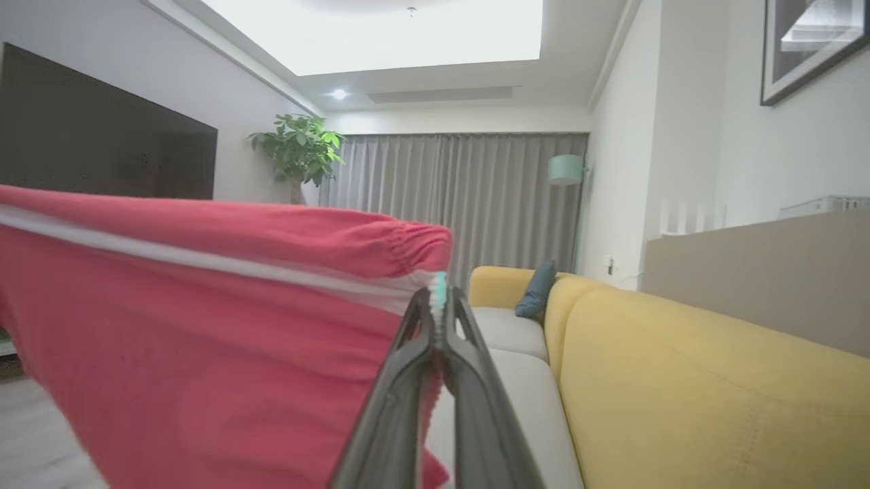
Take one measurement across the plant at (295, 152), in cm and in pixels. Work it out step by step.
Physical span ≈ 60.9 cm
Edges: (293, 179), (299, 115)
Span in the image = √((299 − 293)² + (179 − 115)²) = 64 px
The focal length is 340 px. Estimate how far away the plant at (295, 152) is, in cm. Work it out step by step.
Depth = focal length × physical span / span in the image = 340 × 60.9 / 64 = 323.5 cm
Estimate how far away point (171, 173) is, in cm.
233.4
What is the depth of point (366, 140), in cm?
394.5
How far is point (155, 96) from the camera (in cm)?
222.1
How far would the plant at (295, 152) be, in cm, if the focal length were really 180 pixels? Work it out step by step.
Depth = focal length × physical span / span in the image = 180 × 60.9 / 64 = 171.3 cm
